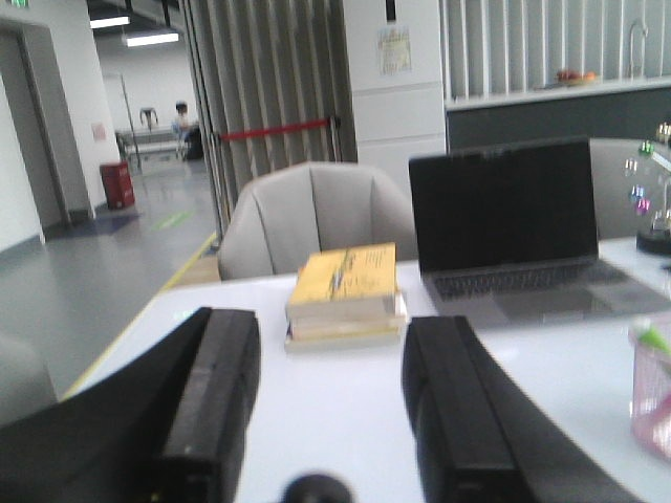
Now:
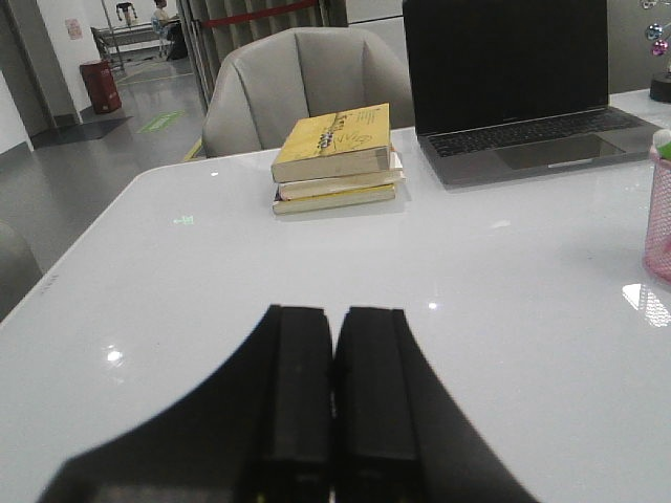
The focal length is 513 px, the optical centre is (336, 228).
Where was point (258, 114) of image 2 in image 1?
[272, 238]
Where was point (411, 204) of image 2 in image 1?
hidden
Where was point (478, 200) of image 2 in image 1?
hidden
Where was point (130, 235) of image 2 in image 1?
hidden
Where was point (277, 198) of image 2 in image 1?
[288, 335]
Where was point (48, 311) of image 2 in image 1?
hidden
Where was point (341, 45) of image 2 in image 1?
[351, 181]
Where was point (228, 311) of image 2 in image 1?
hidden
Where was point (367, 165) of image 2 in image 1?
[374, 310]
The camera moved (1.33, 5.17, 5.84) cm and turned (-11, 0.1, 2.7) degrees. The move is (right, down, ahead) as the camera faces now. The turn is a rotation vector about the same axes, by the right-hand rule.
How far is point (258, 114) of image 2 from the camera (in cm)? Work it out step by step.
Match in image 1: (272, 238)
Lens distortion: small
Without the rotation = (272, 238) rotated by (11, -0.1, -2.7) degrees = (268, 142)
Shift in y = 142 - 114 = 28 px
Pixels from centre = 142 - 228 = -86 px
Depth = (focal length × move down - pixels from centre × move ahead) / shift = (513 × 5.17 - (-86) × 5.84) / 28 = (2652.21 - (-502.24)) / 28 = 3154.45 / 28 = 112.7 cm
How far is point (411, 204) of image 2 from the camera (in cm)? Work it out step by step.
Match in image 1: hidden, so can't triangulate
Estimated depth ≈ 61.0 cm
